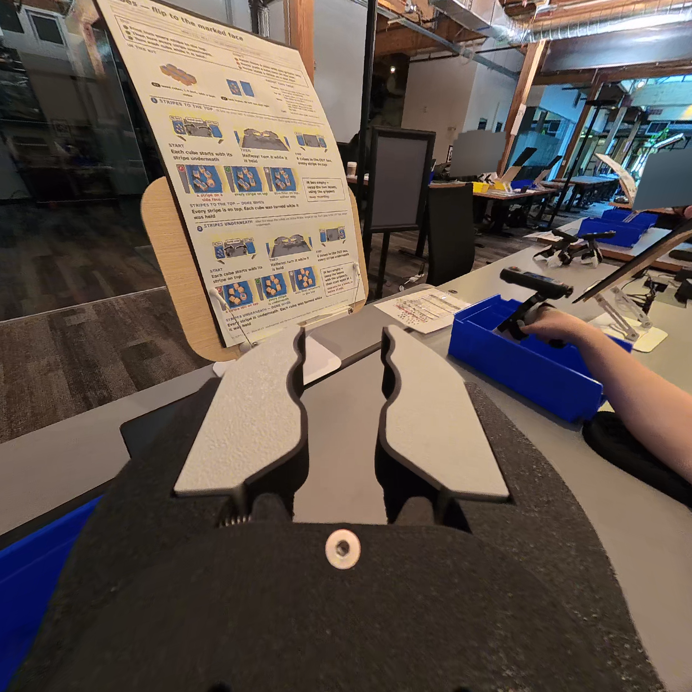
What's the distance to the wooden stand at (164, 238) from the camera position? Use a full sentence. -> The depth of the wooden stand at (164, 238) is 13.5in.
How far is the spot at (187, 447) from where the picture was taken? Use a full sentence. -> From where the picture was taken, the spot at (187, 447) is about 2.8in away.
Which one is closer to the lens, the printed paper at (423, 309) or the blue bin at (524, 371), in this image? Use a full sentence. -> When the printed paper at (423, 309) and the blue bin at (524, 371) are compared by distance to the camera, the closer is the blue bin.
